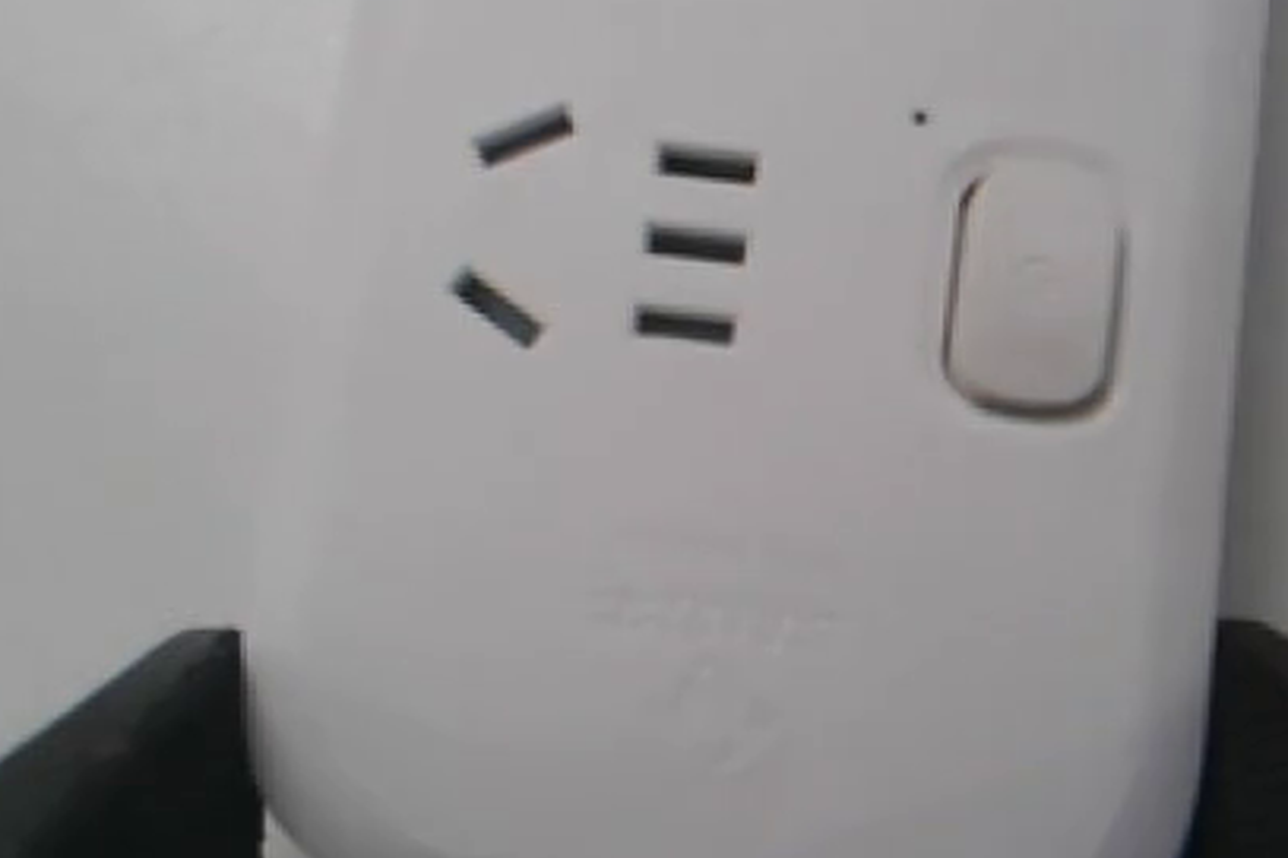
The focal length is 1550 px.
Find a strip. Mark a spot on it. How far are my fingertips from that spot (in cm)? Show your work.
Where the fingertips would meet: pixel (727, 801), depth ≈ 12.0 cm
Strip: pixel (748, 489), depth ≈ 10.6 cm
Forward = object depth − fingertip depth = 10.6 − 12.0 = -1.4 cm
Right of the fingertips ≈ 0.1 cm
Down from the fingertips ≈ -2.5 cm
Distance = √(forward² + right² + down²) = √((-1.4)² + 0.1² + (-2.5)²) = 2.9 cm
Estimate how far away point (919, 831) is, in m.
0.10
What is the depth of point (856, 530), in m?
0.10
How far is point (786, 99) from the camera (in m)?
0.11
